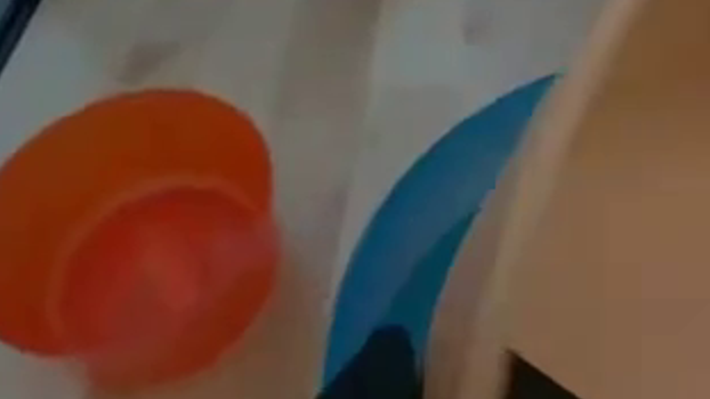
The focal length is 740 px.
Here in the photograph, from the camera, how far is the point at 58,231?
30.6cm

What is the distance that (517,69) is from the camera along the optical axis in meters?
0.336

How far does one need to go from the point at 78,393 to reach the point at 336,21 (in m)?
0.216

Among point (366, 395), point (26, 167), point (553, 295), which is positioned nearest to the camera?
point (366, 395)

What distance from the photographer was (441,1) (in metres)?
0.375

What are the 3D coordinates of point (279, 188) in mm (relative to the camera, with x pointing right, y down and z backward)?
(-32, -5, -320)

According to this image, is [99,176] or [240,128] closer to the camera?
[240,128]

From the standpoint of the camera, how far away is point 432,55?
0.352 metres

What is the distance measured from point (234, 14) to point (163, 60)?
4.6 cm

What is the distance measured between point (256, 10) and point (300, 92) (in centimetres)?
7.2

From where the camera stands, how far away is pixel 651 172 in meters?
0.119

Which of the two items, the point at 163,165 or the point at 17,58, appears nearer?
the point at 163,165

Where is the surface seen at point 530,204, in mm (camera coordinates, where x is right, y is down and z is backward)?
(17, 1, -73)

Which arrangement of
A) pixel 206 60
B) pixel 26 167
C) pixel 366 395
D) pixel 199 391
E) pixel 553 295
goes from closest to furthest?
pixel 366 395 < pixel 553 295 < pixel 199 391 < pixel 26 167 < pixel 206 60

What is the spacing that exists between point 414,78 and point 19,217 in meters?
0.179

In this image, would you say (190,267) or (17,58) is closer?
(190,267)

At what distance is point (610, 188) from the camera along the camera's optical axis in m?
0.116

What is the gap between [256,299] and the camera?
275 mm

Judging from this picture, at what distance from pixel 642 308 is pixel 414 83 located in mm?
236

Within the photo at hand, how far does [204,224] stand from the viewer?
12.12 inches

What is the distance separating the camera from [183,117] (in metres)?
0.302

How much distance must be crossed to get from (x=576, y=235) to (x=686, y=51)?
3.3cm

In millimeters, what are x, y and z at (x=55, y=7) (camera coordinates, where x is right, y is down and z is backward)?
(-175, -112, -440)
